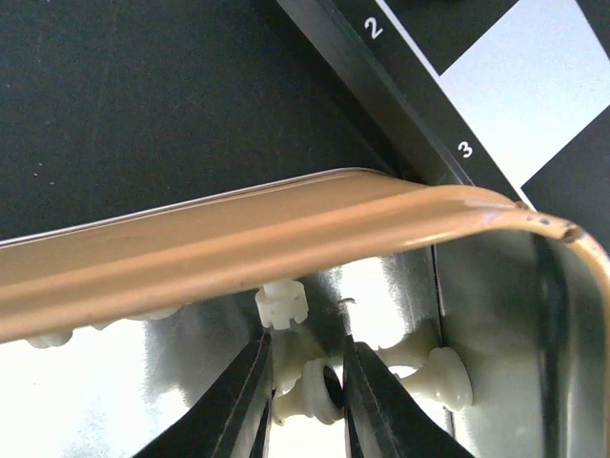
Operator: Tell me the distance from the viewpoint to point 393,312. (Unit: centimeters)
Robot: 9.8 cm
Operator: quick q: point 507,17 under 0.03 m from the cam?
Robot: No
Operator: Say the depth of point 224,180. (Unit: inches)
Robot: 3.5 in
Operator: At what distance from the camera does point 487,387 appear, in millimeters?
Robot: 80 mm
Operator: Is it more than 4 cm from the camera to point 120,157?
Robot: Yes
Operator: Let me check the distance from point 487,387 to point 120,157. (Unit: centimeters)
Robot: 9.6 cm
